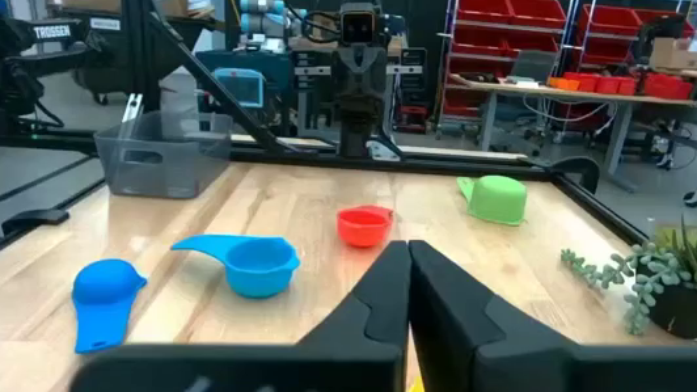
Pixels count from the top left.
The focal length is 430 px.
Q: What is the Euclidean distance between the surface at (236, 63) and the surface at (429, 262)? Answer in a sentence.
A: Going straight from the surface at (236, 63) to the surface at (429, 262) covers 109.1 in.
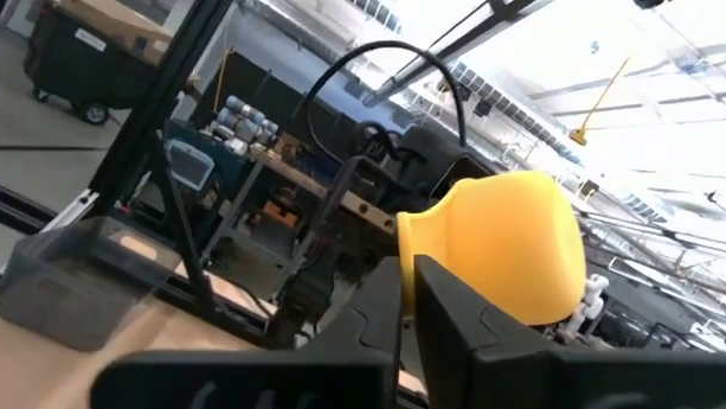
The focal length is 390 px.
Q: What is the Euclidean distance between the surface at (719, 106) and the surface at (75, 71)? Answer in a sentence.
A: Going straight from the surface at (719, 106) to the surface at (75, 71) covers 241.0 in.
